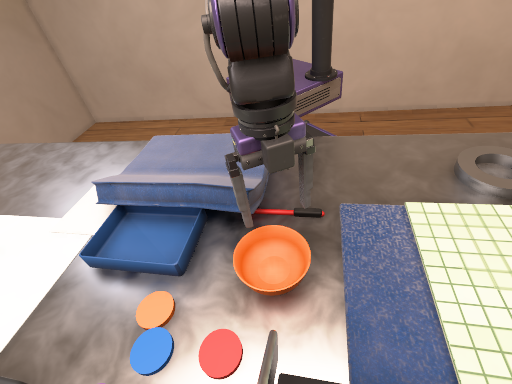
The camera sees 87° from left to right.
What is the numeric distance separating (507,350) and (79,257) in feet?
2.028

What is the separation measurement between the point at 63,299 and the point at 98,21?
263.1cm

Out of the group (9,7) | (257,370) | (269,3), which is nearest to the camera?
(269,3)

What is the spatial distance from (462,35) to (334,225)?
88.10 inches

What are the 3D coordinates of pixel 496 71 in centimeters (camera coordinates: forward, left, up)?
(198.2, -176.8, 88.6)

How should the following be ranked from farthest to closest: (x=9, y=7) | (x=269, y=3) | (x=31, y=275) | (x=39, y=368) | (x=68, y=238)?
(x=9, y=7) → (x=68, y=238) → (x=31, y=275) → (x=39, y=368) → (x=269, y=3)

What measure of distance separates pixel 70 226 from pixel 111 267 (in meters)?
0.173

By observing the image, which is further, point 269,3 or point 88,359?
point 88,359

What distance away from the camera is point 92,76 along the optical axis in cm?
261.0

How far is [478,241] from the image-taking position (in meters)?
0.382

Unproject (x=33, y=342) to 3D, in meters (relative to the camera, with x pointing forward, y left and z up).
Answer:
(0.379, 0.313, -0.212)

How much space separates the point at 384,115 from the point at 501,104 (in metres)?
0.868

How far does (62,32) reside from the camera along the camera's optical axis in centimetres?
237.3

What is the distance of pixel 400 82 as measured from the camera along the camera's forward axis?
2149 millimetres

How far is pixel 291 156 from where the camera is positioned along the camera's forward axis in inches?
11.63

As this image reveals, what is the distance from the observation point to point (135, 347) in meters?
0.347

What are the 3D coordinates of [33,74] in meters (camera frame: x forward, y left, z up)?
(2.323, 1.917, 1.012)

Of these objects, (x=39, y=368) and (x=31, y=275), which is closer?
(x=39, y=368)

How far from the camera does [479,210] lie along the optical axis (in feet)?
1.383

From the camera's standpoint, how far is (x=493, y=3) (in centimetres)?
173.5

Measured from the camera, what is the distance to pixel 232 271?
1.381 feet

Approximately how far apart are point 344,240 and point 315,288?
3.57 inches

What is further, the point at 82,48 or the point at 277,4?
the point at 82,48
